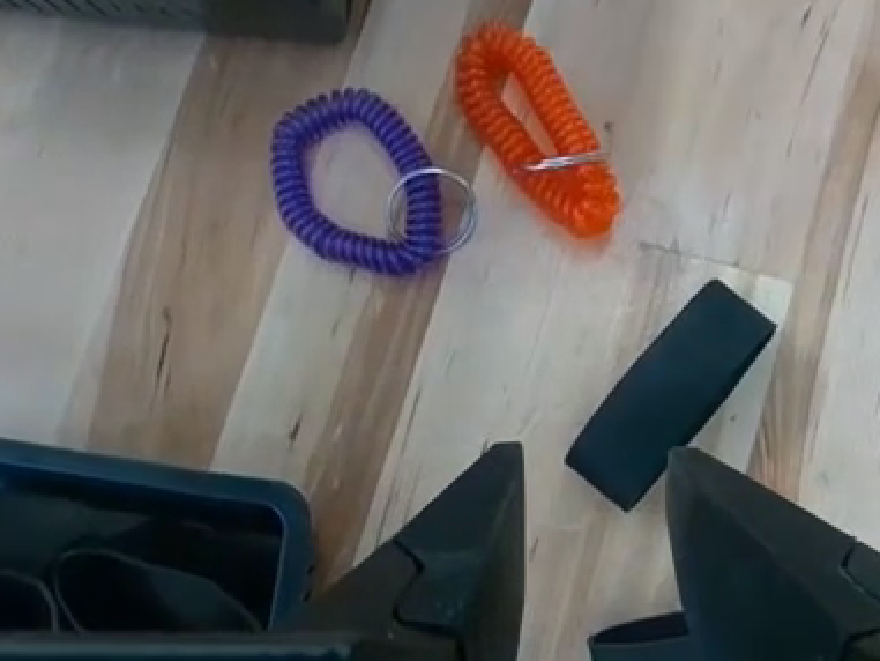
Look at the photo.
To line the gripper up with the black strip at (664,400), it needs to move 0.023 metres right.
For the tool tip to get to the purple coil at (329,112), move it 0.062 metres left, 0.049 metres up and 0.114 metres forward.
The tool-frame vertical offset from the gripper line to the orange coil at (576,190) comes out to 0.031 metres up.
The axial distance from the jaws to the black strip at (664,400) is 0.068 metres.
